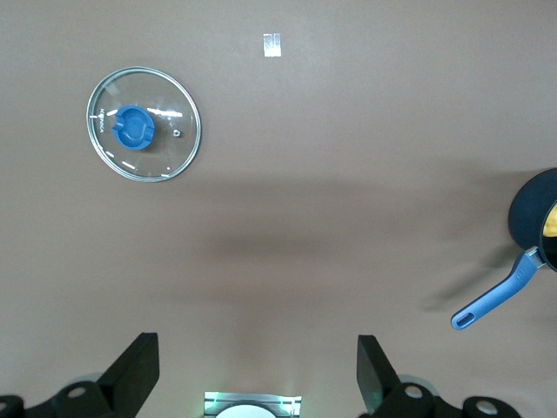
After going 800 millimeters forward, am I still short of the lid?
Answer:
no
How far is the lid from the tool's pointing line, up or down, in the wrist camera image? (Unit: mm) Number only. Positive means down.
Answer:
-161
